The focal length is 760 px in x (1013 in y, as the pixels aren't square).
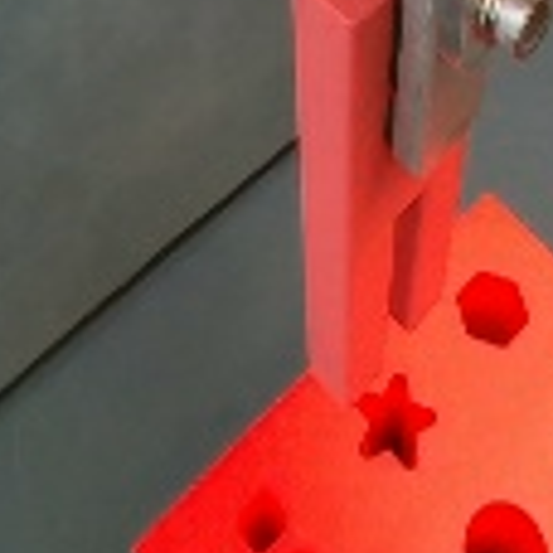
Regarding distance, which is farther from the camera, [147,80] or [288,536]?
[147,80]

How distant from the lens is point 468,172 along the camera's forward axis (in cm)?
48.3

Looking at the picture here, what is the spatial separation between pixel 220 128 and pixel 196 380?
0.402 ft

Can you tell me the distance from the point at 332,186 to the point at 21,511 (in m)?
0.299

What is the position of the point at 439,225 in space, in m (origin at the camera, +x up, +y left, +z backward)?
(0.010, -0.041, -0.187)

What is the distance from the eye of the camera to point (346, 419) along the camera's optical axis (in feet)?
1.149

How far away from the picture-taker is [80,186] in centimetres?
43.6

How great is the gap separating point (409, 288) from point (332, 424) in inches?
6.24

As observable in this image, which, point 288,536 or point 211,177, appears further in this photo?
point 211,177

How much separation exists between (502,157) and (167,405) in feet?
0.799

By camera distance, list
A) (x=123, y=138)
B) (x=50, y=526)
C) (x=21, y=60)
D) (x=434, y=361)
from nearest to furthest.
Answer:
(x=434, y=361) → (x=50, y=526) → (x=21, y=60) → (x=123, y=138)

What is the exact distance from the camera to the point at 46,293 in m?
0.429

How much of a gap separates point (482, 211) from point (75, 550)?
0.245 meters

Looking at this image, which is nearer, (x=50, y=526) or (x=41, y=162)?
(x=50, y=526)

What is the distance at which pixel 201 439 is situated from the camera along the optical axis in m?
0.408

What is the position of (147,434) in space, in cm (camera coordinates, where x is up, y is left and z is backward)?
(-6.2, 6.7, -41.1)

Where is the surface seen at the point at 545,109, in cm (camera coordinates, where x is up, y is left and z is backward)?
(8.6, -18.5, -50.5)

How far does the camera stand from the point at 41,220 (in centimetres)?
42.7

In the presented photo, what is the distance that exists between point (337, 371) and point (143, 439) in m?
0.238

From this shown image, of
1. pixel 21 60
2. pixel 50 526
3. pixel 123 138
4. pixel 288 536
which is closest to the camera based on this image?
pixel 288 536

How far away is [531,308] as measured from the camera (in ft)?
1.220

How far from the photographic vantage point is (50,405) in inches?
16.67

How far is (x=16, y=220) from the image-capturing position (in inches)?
16.56
